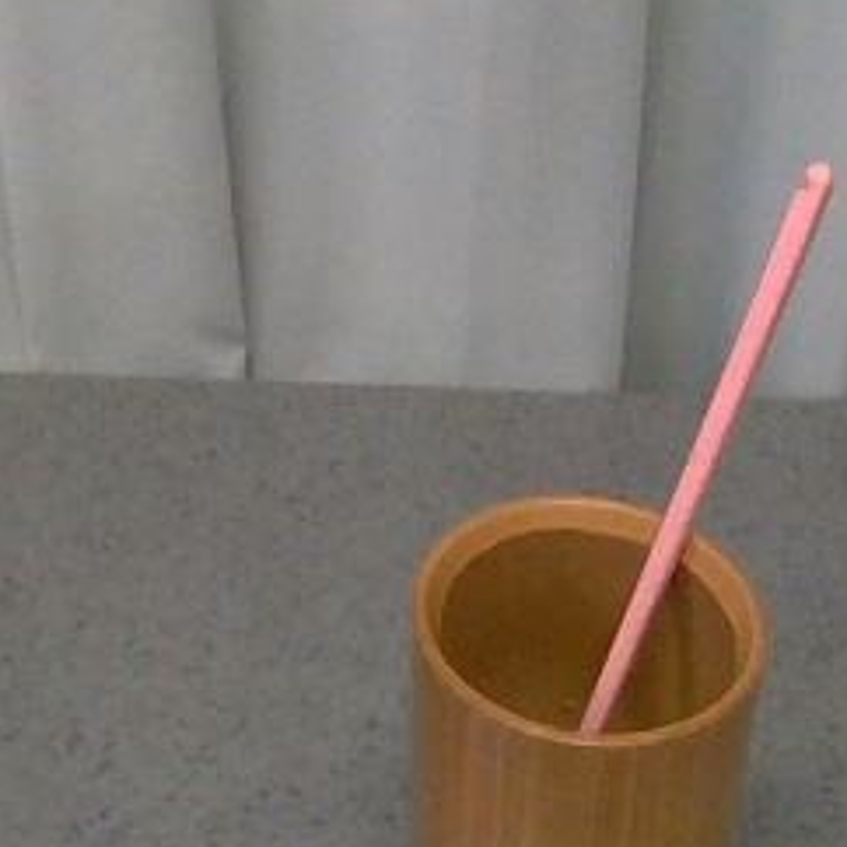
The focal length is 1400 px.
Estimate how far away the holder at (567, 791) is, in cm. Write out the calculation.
Actual size ≈ 7.4 cm
Opposite edges: (418, 791), (740, 791)
Size in pixels = 740 - 418 = 322 px
Distance from the camera = focal length × actual size / size in pixels = 1400 × 7.4 / 322 = 32.2 cm
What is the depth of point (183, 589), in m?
0.518
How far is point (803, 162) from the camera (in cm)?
59.0
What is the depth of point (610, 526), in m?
0.355
